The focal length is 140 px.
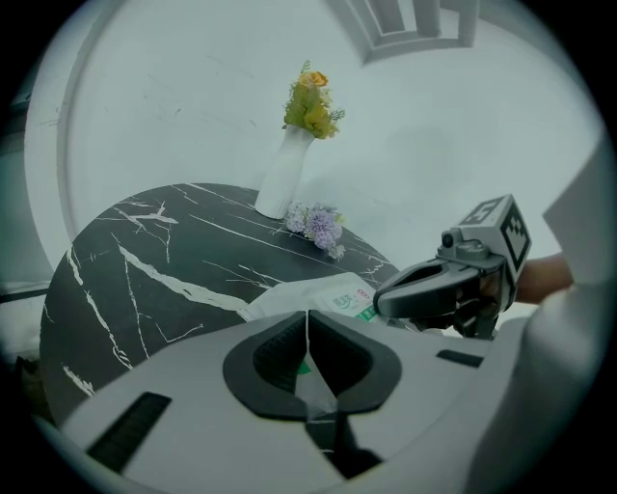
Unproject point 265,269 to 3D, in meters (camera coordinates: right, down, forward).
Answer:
(-0.063, 0.039, 0.211)

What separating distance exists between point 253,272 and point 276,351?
142 millimetres

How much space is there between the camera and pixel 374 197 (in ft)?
1.93

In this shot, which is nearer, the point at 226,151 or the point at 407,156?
the point at 226,151

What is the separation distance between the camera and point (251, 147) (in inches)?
17.95

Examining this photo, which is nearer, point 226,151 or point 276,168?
point 276,168

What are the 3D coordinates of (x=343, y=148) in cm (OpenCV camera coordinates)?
(18.0, -48.0, 63.8)

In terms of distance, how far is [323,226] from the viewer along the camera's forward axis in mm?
346

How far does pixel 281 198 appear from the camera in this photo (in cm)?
36.8

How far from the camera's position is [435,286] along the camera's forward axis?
10.1cm

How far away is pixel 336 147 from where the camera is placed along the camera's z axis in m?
0.66

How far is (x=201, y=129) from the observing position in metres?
0.30

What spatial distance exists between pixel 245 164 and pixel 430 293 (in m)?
0.62

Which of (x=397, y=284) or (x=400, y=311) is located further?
(x=397, y=284)

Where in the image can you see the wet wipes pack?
(309, 291)

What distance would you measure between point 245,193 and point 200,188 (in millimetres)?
156

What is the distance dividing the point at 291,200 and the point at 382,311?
1.151 ft

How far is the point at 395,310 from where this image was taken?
0.12 metres
